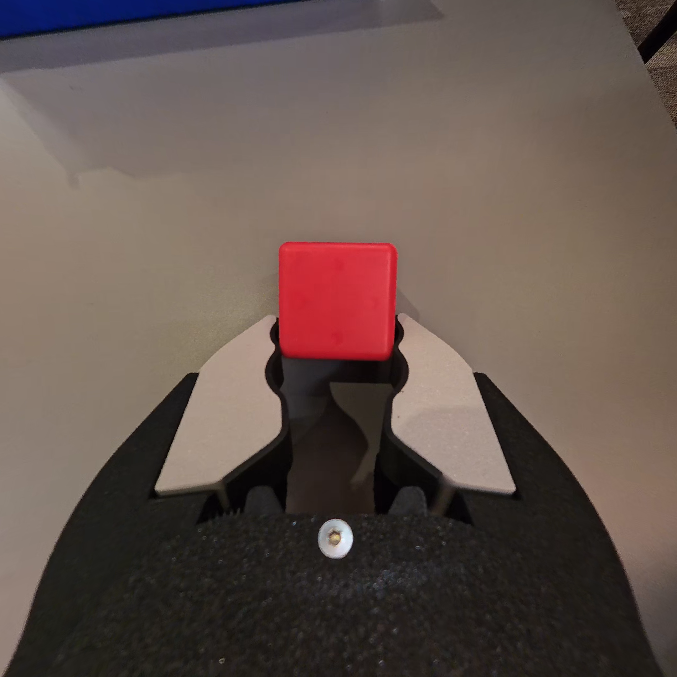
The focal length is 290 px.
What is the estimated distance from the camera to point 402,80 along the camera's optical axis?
0.577ft

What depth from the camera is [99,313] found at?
0.489 ft

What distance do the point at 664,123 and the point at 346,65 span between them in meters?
0.191

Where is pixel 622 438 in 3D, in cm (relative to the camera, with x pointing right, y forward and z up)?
(13.2, 13.2, -4.6)

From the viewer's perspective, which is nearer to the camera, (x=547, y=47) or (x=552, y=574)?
(x=552, y=574)

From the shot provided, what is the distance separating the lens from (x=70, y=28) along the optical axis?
186 mm

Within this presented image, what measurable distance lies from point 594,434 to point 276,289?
16.8cm

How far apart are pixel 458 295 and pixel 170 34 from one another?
0.246m

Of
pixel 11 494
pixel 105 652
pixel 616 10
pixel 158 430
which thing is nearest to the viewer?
pixel 105 652

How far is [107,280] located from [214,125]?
109mm

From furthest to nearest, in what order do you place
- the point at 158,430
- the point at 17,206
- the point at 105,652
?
the point at 17,206 → the point at 158,430 → the point at 105,652

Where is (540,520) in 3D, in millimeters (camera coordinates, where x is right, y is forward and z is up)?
(39, 55, -35)

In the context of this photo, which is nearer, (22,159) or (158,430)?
(158,430)

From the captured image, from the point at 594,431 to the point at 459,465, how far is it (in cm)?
11.6

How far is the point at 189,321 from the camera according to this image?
0.147 metres

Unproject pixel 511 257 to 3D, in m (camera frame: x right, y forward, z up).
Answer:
(0.091, 0.152, 0.043)

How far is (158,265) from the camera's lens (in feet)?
0.505

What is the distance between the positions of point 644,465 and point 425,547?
0.496 ft

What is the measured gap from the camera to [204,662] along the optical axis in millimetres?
37

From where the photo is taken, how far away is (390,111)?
171mm

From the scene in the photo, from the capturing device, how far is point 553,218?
156 millimetres

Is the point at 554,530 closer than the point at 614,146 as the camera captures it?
Yes

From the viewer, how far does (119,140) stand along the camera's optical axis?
170 mm
